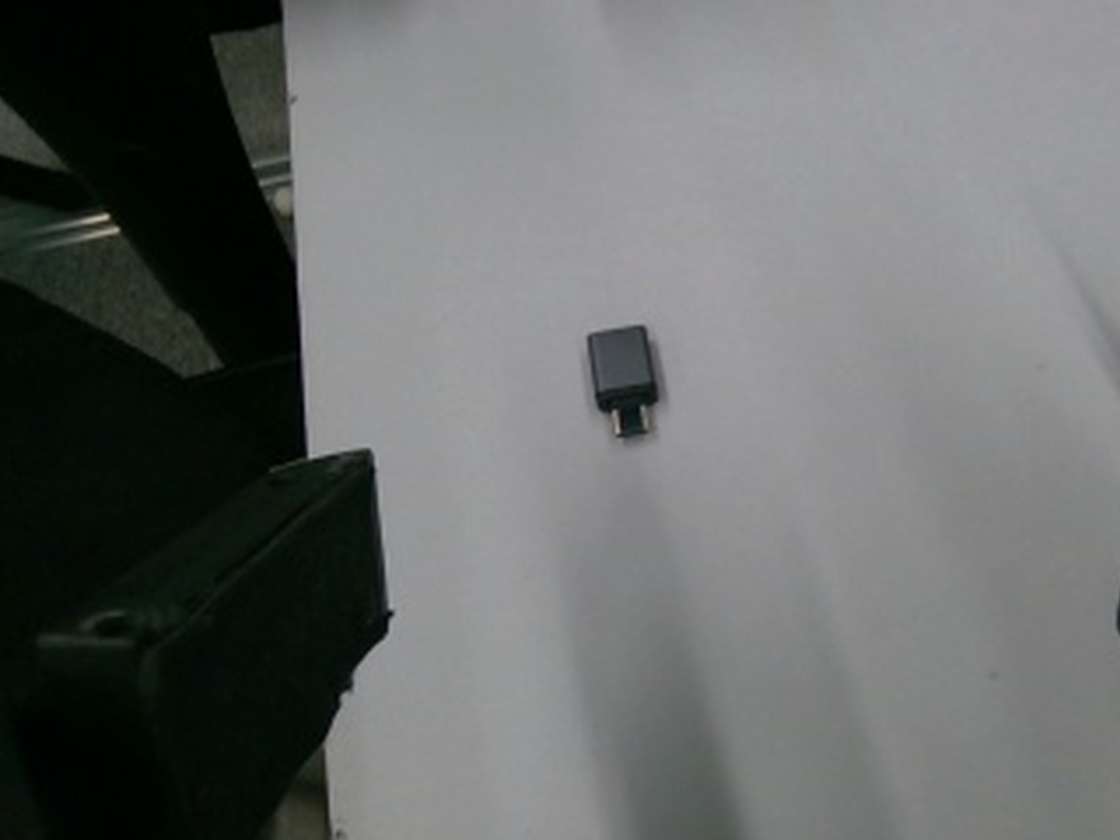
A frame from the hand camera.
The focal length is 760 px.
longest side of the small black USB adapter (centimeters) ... 2.4
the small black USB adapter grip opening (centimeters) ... 1.3
